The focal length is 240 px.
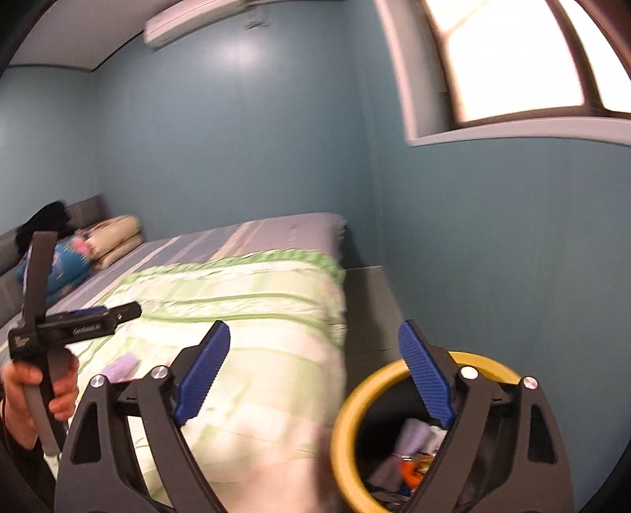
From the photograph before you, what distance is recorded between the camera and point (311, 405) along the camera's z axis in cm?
31.8

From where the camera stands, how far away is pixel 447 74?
571mm

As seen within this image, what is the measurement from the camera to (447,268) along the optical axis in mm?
591

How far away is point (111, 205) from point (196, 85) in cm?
147.1

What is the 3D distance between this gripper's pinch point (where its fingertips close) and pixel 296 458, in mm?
242

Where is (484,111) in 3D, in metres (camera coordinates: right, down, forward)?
(0.495, -0.424, 0.481)

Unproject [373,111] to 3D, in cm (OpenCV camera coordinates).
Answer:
(35.7, -88.4, 125.3)

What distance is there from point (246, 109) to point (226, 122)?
17.9cm

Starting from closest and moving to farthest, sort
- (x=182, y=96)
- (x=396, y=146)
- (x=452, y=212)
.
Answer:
(x=452, y=212)
(x=396, y=146)
(x=182, y=96)

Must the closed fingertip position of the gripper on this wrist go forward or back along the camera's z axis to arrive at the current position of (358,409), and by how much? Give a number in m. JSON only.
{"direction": "forward", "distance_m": 0.128}

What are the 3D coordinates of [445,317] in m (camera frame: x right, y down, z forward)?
(0.381, 0.177, 0.620)

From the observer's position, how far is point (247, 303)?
1.870 feet

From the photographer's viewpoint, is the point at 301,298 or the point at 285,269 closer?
the point at 301,298

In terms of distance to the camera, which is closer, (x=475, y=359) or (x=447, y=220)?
(x=475, y=359)

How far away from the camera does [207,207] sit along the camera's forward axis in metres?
1.74

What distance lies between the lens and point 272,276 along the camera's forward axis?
0.68 meters

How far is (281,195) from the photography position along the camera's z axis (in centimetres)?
167.0

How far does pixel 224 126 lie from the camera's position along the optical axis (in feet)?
4.92

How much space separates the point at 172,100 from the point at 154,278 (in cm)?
154.1

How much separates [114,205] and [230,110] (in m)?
1.55

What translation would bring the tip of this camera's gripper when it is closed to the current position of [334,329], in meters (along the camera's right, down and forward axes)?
(0.044, 0.134, 0.424)

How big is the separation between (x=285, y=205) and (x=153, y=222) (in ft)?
4.13

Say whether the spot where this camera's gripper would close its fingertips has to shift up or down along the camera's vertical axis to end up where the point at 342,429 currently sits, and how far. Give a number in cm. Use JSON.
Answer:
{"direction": "down", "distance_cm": 16.6}

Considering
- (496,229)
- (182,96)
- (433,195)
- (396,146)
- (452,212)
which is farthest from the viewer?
(182,96)

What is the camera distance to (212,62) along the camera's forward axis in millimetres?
1291

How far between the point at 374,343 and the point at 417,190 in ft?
2.37

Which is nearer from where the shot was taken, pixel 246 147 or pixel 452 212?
pixel 452 212
